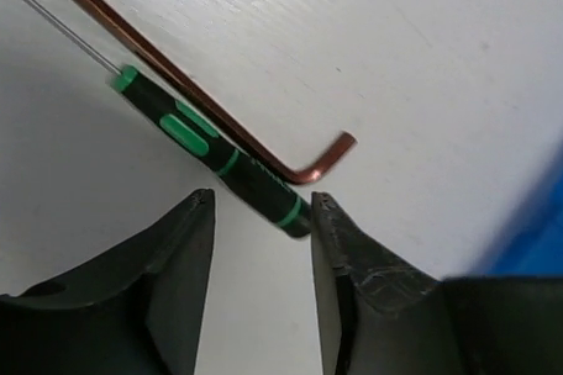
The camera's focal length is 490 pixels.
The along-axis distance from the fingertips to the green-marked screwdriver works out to 2.8 cm.
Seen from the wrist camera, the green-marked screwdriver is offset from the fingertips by 0.5 cm to the left.
